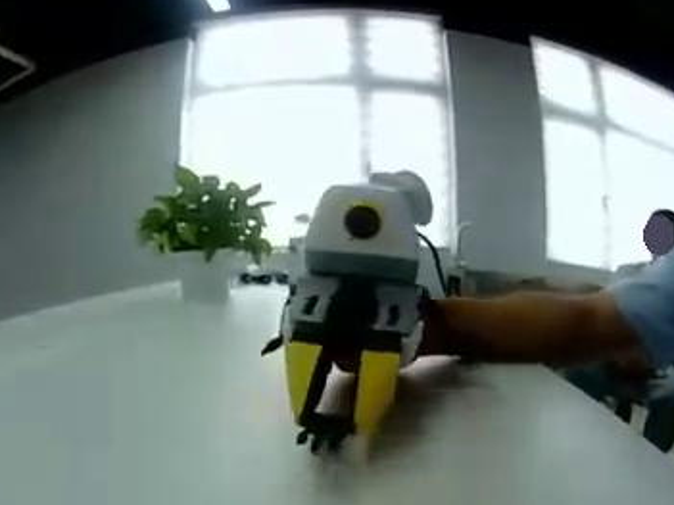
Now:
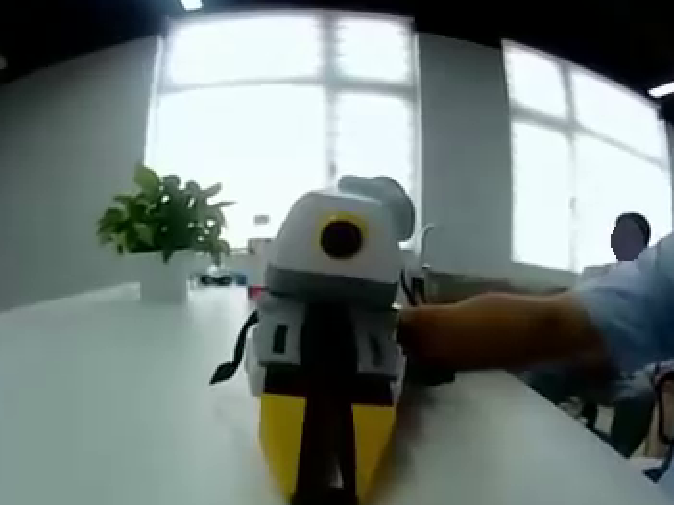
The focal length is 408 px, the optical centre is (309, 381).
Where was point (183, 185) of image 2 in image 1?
[223, 185]
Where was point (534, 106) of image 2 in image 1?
[564, 103]
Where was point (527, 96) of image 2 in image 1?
[557, 93]
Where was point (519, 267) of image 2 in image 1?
[554, 266]
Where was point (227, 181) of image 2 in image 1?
[266, 181]
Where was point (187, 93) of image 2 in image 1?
[220, 94]
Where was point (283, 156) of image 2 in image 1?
[318, 156]
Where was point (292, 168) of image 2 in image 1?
[327, 166]
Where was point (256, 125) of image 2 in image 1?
[290, 125]
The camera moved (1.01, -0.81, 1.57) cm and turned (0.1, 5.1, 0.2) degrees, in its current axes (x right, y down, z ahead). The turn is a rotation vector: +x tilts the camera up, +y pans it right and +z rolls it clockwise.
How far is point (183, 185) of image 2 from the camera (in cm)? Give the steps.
Match in image 1: (223, 185)
Lens distortion: too large to triangulate
Depth ≈ 99.0 cm
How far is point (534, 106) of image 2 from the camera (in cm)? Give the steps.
Match in image 1: (564, 103)
Lens distortion: too large to triangulate
Depth ≈ 204.8 cm
